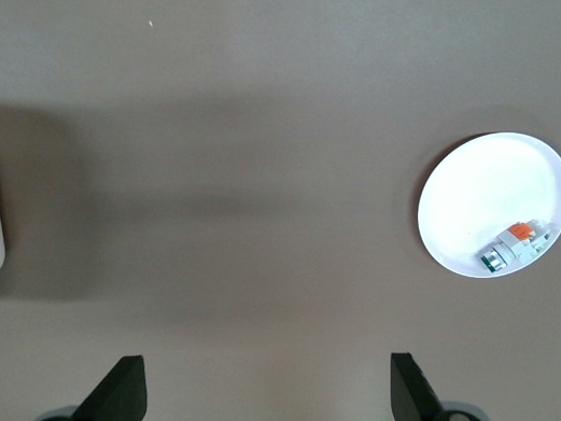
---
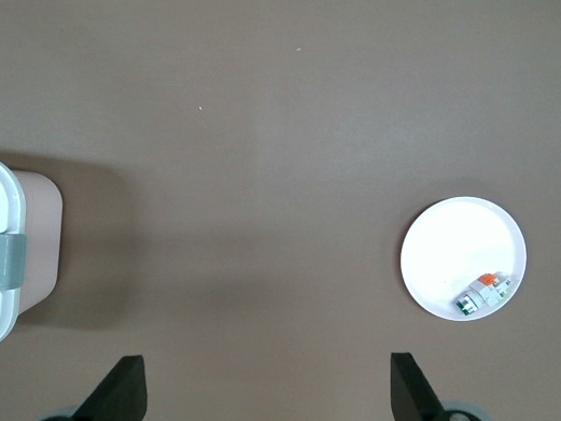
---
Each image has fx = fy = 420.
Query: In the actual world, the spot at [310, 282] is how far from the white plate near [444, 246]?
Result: 20.7 centimeters
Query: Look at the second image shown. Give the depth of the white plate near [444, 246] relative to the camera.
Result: 61.3 centimeters
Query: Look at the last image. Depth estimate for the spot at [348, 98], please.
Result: 60.7 centimeters
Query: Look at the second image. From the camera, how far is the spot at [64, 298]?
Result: 64.9 centimeters
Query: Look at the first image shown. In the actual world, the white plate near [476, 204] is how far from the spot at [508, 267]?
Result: 9.3 centimeters
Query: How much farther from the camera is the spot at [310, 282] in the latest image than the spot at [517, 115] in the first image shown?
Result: 15.9 centimeters
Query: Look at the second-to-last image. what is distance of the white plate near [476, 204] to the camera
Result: 50.3 centimeters
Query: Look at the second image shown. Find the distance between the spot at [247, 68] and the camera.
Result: 61.0 centimeters
